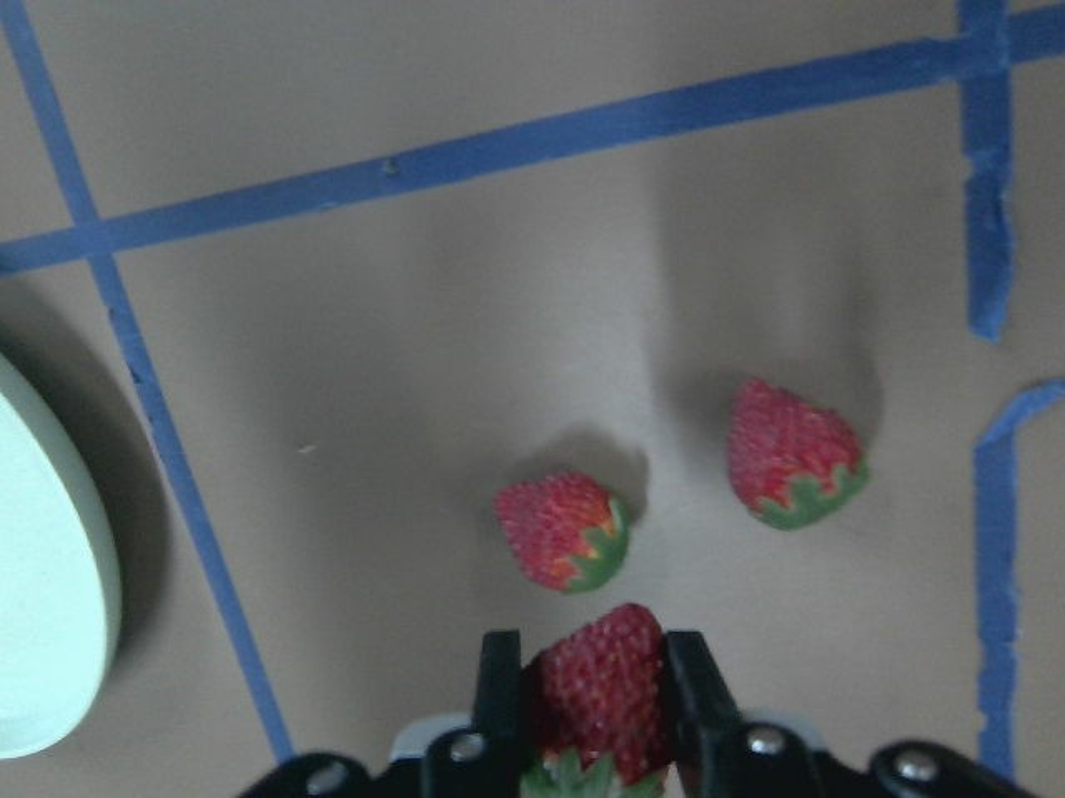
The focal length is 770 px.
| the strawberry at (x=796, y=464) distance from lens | 0.169 m |
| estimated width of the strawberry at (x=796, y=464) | 0.030 m |
